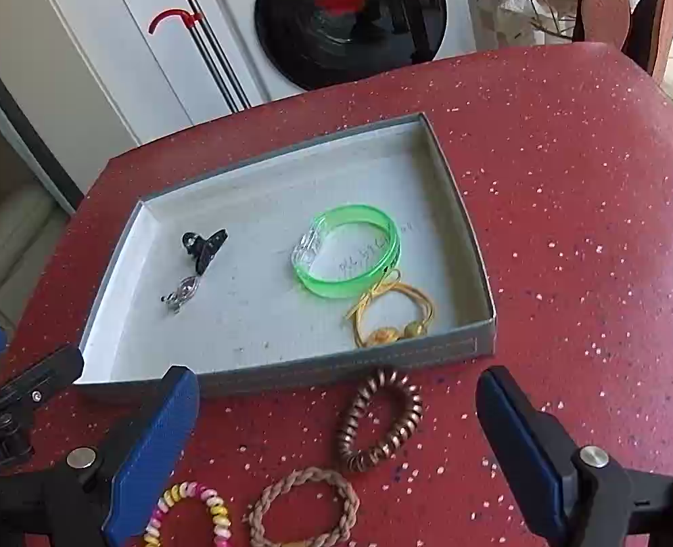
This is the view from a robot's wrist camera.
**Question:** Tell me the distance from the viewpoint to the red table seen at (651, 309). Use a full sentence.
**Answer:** The depth of the red table seen at (651, 309) is 0.197 m.

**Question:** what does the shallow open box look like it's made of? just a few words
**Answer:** cardboard, by the look

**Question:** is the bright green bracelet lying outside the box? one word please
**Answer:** no

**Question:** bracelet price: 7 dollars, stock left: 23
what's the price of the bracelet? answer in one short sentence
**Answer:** the bracelet costs 7 dollars.

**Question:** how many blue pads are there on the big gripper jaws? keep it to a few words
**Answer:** two blue pads

